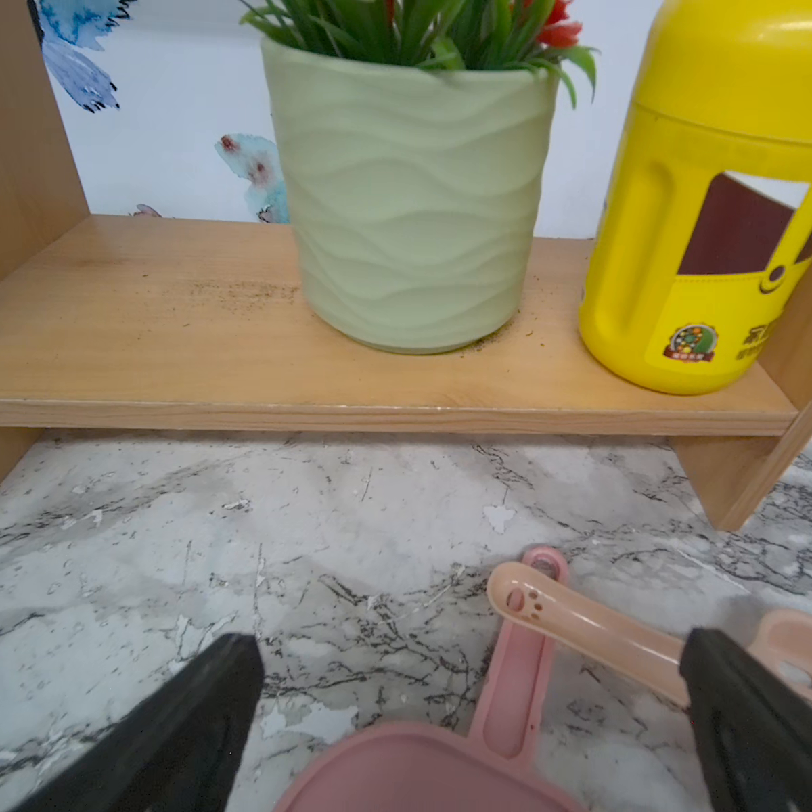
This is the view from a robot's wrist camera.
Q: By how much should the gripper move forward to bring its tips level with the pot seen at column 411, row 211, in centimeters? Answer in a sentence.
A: Counting only the direction the gripper points, the pot seen at column 411, row 211 is ahead of the jaw tips by 9.5 centimeters.
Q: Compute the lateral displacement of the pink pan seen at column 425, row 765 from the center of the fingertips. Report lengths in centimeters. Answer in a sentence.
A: To line the gripper up with the pink pan seen at column 425, row 765, it needs to move 1.1 centimeters to the left.
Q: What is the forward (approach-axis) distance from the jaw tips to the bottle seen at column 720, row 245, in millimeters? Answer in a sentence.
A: Measured along the approach axis, the fingertips are short of the bottle seen at column 720, row 245 by 86 millimeters.
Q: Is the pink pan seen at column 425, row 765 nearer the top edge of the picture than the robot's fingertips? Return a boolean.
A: False.
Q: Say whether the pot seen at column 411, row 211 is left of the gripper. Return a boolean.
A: true
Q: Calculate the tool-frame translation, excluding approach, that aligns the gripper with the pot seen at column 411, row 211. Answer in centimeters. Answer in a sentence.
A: Move the gripper 1.6 centimeters to the left and 7.4 centimeters up.
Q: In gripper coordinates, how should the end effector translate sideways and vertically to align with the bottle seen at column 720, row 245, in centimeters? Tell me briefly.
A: Shift 8.1 centimeters to the right and 6.5 centimeters up.
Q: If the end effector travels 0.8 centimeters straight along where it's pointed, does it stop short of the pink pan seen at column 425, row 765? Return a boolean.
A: true
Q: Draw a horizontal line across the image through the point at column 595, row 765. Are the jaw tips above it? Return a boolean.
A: True.
